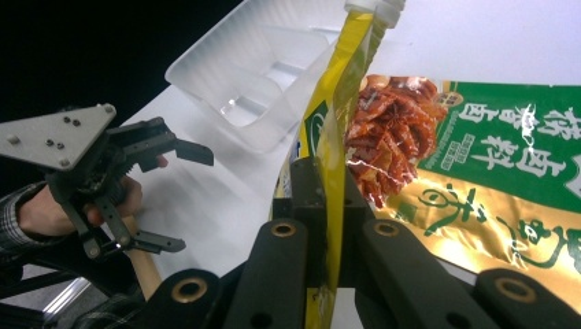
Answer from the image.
Camera distance of the green-and-gold packet at pixel 506,165? 20.8cm
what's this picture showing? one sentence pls A gripper is holding a yellow pouch with a white cap over a white table, with a clear plastic tray and a green and gold food packet nearby.
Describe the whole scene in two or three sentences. Black gripper fingers at the bottom are closed on a yellow pouch, seen edge-on, above a white table. A translucent plastic tray sits behind it, and a green and gold packet with Chinese text and a picture of reddish food lies on the right. On the left, a person's hand is at a second gripper, and the background beyond the table is dark.
Work out how far the point at pixel 388,129 is from the camera's viewpoint. 26.8cm
Depth-wise, which is further back, the surface at 533,74 or the surface at 182,106? the surface at 182,106
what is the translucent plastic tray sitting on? the white table
